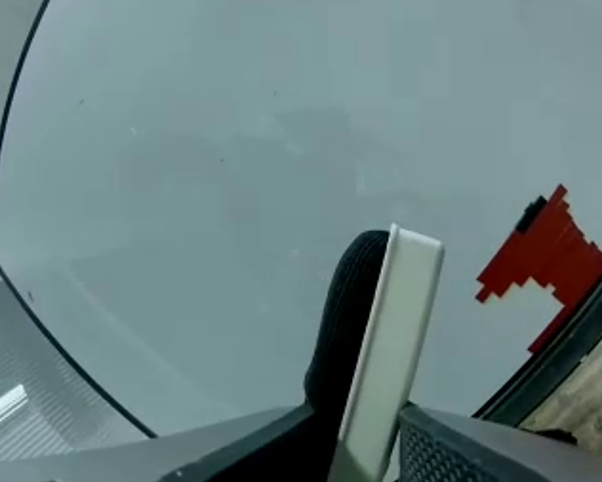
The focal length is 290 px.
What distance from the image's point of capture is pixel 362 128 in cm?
20.9

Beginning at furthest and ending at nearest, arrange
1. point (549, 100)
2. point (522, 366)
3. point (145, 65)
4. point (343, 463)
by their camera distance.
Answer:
point (145, 65), point (522, 366), point (549, 100), point (343, 463)

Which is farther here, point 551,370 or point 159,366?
point 159,366

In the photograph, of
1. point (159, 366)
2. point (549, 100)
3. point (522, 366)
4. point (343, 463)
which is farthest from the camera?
point (159, 366)

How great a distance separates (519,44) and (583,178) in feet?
0.385

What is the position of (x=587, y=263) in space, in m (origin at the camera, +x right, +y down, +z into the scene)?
(0.234, 0.013, 0.166)

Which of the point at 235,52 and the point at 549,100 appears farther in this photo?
the point at 235,52

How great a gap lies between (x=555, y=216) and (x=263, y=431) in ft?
0.802

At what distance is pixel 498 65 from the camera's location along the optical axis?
0.169 meters

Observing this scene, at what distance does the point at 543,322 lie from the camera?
185 millimetres

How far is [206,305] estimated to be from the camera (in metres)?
0.276

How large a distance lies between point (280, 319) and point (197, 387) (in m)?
0.145

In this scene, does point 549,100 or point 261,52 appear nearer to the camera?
point 549,100

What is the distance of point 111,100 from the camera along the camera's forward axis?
28.2cm

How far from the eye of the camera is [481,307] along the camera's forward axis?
202 mm

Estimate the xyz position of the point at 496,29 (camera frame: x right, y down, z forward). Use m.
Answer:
(0.139, -0.168, 0.164)

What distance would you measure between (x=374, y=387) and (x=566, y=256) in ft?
0.686

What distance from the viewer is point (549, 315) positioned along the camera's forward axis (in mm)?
182

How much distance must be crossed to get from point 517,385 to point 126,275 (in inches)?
16.34

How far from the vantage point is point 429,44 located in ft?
0.602

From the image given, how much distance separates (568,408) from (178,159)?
128.9 centimetres

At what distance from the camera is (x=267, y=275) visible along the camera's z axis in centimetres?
25.1

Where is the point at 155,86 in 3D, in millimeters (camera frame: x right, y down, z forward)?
(-144, -150, 261)
